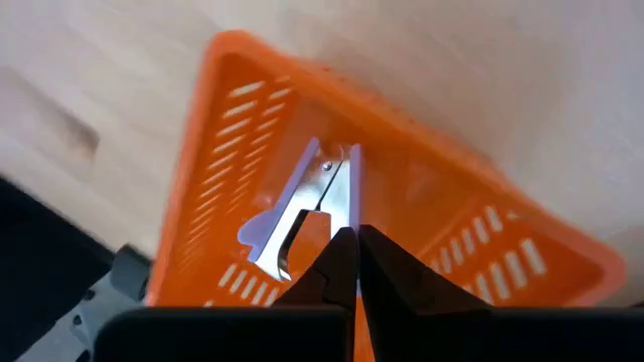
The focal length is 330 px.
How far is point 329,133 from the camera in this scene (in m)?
0.136

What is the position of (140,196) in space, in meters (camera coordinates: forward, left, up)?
(0.201, 0.114, -0.009)

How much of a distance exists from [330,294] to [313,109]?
0.288ft

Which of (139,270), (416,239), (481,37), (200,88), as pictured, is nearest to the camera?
(200,88)

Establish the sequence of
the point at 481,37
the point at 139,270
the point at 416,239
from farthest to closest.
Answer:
the point at 139,270 → the point at 416,239 → the point at 481,37

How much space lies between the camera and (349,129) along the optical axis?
13.3cm

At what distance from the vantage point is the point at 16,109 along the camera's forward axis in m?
0.192

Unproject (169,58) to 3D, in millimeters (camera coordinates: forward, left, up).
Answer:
(145, 70, 56)

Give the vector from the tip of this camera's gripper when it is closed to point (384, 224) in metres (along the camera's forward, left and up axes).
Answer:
(0.043, -0.018, -0.001)

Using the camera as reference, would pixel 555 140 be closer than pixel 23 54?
Yes

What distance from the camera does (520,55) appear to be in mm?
106

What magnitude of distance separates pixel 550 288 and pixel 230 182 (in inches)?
4.43

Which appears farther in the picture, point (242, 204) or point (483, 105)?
point (242, 204)

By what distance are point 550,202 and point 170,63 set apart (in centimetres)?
17.3

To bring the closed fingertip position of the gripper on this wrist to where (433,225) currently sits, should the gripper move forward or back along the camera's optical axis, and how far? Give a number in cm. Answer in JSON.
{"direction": "forward", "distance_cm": 3.7}

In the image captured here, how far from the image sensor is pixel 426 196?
0.462 ft

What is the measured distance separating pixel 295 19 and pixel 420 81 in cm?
5.2

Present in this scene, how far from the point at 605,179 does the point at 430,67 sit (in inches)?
3.01

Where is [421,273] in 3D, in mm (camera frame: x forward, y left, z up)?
(71, -21, -20)

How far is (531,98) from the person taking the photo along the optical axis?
0.366 ft

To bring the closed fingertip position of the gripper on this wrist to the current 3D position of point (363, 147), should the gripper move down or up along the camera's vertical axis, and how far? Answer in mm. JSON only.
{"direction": "up", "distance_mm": 33}

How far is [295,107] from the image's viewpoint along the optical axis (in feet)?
0.441

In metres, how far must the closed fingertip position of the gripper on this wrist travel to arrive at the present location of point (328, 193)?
0.024

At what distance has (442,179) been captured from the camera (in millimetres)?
135

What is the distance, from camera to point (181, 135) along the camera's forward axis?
0.545 feet

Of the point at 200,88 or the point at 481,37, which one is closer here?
the point at 200,88

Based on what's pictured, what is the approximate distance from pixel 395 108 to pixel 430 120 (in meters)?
0.014
